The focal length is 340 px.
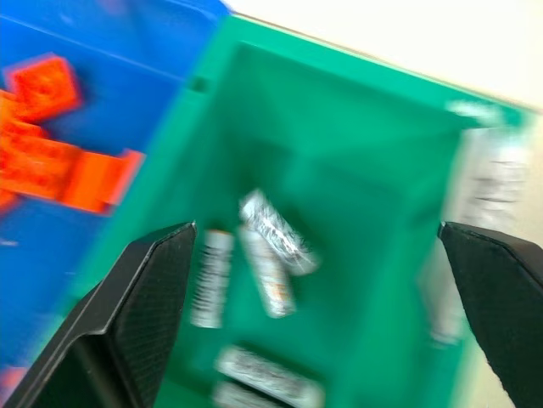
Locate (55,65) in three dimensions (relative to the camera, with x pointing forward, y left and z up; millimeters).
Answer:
(196, 126, 82)

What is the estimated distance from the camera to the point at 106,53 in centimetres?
20.3

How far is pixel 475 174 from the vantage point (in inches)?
4.49

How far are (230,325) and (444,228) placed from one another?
114mm

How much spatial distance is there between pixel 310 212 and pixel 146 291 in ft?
0.407

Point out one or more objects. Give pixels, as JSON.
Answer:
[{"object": "green bin", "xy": [339, 101]}]

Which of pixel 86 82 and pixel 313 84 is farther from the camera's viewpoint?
pixel 86 82

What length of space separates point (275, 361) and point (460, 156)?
0.123m

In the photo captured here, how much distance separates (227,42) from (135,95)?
93 mm

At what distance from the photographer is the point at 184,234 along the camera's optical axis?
9.0 centimetres

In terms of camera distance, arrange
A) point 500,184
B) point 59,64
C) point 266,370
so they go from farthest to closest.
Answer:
point 59,64, point 266,370, point 500,184

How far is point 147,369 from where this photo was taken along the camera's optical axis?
0.065m

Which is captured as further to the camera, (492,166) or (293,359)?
(293,359)

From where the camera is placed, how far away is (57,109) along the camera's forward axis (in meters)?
0.193

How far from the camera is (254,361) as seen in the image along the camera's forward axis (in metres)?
0.157

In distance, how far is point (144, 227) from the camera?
112 mm

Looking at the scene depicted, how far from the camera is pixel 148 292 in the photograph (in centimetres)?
6.6

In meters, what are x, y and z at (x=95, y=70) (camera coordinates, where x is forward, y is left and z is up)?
(0.201, 0.105, 0.081)
